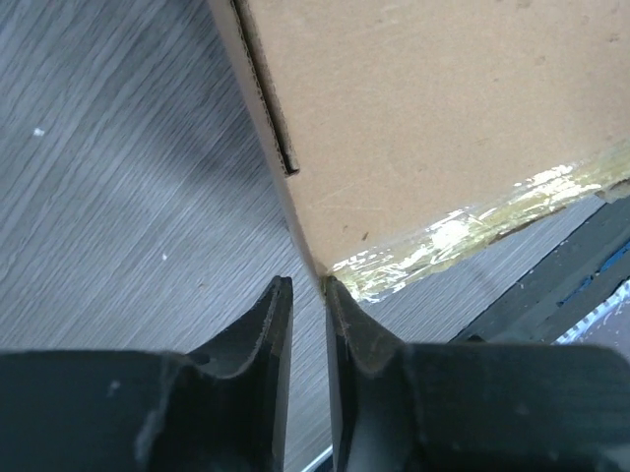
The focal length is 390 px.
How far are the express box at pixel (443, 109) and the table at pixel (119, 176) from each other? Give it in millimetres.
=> Somewhere around 131mm.
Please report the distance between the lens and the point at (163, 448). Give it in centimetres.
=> Around 3.1cm.
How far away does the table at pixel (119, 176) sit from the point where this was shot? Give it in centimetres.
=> Around 16.3cm.
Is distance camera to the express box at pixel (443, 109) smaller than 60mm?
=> Nope.
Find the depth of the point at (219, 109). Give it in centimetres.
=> Around 16.1cm.
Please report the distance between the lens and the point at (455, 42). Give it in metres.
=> Depth: 0.108m.
